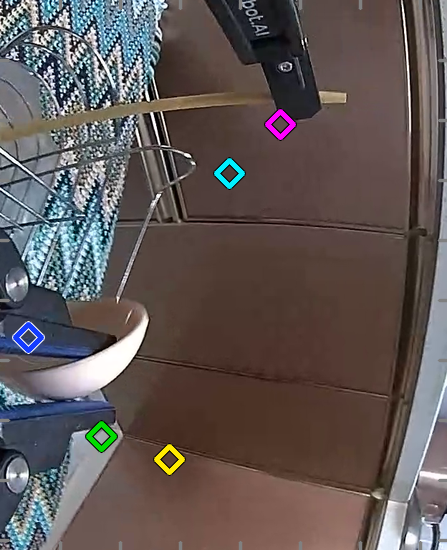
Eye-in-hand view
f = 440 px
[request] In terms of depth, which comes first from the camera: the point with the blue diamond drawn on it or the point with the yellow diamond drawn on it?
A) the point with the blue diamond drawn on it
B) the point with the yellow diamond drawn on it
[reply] A) the point with the blue diamond drawn on it
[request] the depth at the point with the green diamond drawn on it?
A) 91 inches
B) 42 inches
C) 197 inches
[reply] B) 42 inches
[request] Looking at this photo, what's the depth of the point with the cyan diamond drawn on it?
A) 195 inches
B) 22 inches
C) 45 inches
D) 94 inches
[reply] B) 22 inches
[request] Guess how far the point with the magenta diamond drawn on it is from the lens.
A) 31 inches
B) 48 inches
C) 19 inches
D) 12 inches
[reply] C) 19 inches
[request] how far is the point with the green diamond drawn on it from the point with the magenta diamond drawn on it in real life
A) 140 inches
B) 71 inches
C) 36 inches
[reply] C) 36 inches
